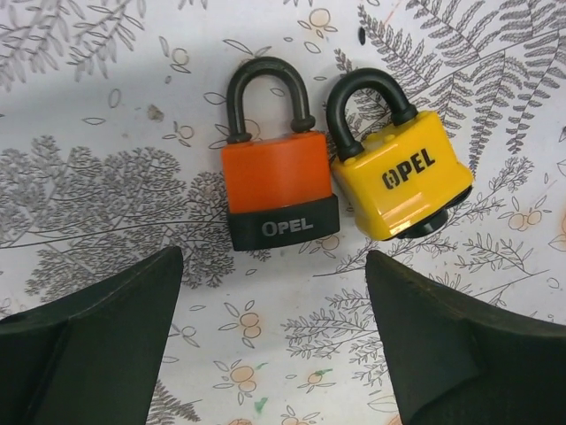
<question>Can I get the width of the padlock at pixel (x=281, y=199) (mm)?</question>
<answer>~41 millimetres</answer>
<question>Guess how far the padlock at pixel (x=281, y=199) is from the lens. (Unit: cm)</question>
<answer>~13.4 centimetres</answer>
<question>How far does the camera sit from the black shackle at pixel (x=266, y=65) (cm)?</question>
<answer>~13.0 centimetres</answer>
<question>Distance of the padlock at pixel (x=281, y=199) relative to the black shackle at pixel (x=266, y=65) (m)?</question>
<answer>~0.051 metres</answer>
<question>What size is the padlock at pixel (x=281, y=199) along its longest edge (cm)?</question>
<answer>~7.2 centimetres</answer>
